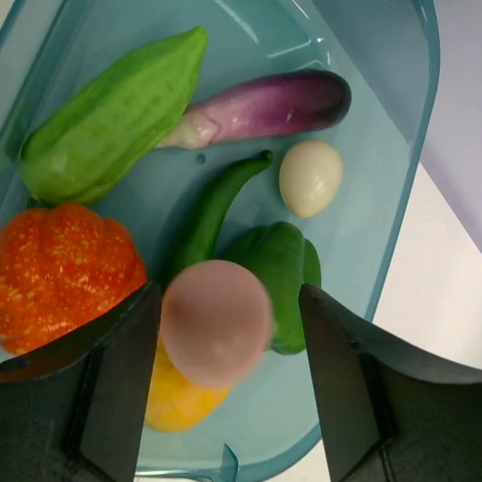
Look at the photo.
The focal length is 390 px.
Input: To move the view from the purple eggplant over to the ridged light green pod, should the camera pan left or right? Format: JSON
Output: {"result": "left"}
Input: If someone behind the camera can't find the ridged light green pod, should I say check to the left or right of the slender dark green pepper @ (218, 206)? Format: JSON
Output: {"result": "left"}
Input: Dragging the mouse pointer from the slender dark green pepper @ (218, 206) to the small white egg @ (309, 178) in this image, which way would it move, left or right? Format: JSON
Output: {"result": "right"}
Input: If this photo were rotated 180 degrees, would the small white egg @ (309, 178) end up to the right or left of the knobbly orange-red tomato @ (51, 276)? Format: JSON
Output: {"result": "left"}
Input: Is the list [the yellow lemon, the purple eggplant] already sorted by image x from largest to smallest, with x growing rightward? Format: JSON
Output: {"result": "no"}
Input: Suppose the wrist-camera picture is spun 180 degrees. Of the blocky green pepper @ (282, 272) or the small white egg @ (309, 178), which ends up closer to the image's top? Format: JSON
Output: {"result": "the blocky green pepper"}
